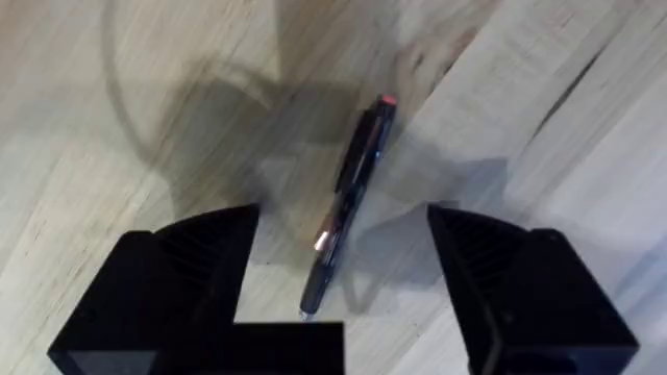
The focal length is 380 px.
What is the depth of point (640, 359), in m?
0.258
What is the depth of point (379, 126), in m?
0.189
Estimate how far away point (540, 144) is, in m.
0.204
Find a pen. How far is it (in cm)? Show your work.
Position in the image: (346, 203)
Opposite edges: (303, 314), (385, 96)
Span in the image = √((385 - 303)² + (314 - 96)²) = 233 px
True span ≈ 13.2 cm
Depth = focal length · true span / span in the image = 380 · 13.2 / 233 = 21.5 cm
